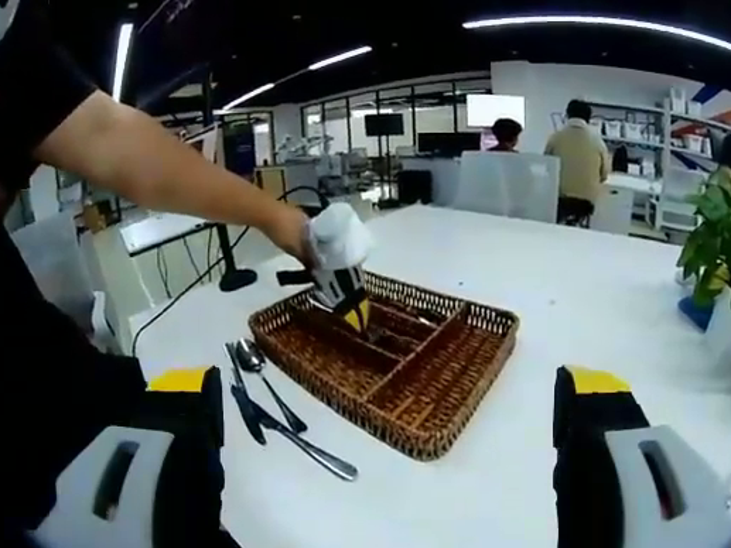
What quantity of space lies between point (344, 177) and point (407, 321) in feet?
18.488

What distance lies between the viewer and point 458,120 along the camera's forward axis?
504.1 cm

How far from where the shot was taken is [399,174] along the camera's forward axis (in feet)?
15.866

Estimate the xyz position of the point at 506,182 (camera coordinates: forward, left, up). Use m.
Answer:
(1.069, -0.569, 0.360)

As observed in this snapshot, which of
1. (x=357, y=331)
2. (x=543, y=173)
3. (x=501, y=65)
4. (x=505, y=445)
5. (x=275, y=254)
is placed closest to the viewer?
(x=505, y=445)

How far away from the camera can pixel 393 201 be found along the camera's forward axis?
4961mm

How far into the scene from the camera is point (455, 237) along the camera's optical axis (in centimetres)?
87.5

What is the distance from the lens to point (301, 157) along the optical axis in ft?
18.353

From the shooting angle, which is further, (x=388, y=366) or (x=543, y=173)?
(x=543, y=173)

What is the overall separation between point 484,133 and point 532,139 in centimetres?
246.0

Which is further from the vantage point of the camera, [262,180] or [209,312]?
[262,180]

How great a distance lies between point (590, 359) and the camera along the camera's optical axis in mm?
339

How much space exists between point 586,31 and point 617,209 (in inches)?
122.32

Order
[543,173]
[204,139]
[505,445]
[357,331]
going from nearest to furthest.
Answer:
1. [505,445]
2. [357,331]
3. [204,139]
4. [543,173]

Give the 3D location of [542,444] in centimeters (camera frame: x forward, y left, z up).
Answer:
(24.6, -18.7, -19.4)

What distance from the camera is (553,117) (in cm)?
392.6

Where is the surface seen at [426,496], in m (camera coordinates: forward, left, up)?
(0.224, -0.053, -0.217)

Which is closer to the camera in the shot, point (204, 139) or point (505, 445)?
point (505, 445)

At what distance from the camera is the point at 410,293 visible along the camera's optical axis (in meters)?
0.529

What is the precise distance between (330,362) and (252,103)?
664.6cm

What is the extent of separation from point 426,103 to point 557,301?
5737mm

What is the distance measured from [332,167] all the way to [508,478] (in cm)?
597.9

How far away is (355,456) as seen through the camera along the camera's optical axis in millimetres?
278
